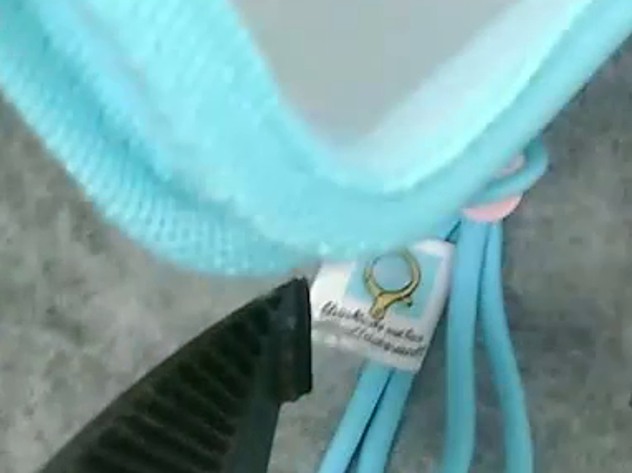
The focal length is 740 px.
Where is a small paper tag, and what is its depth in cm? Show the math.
Location: (378, 308)
Endpoints: (320, 272), (440, 311)
Apparent size = √((440 - 320)² + (311 - 272)²) = 126 px
Actual size ≈ 2.9 cm
Depth = focal length · actual size / apparent size = 740 · 2.9 / 126 = 17.0 cm
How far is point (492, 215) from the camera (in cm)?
16.9
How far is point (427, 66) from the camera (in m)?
0.171
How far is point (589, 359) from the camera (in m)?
0.178
